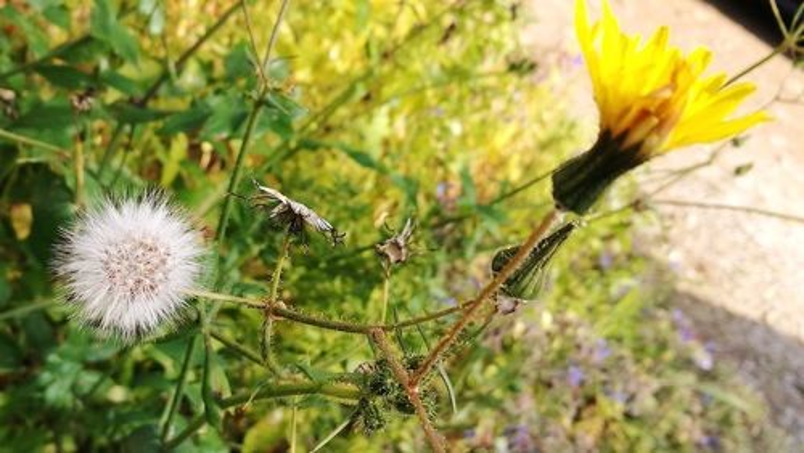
- depth of the withered flower head at (293,214) (centimetres): 25.5
- distance from camera to the thorny stem at (328,322) (centimetres): 24.6
- measured depth of the hairy stem at (483,297) (centimetres): 23.1
- nearer of the dandelion seed at (129,267) and point (0,350): dandelion seed at (129,267)
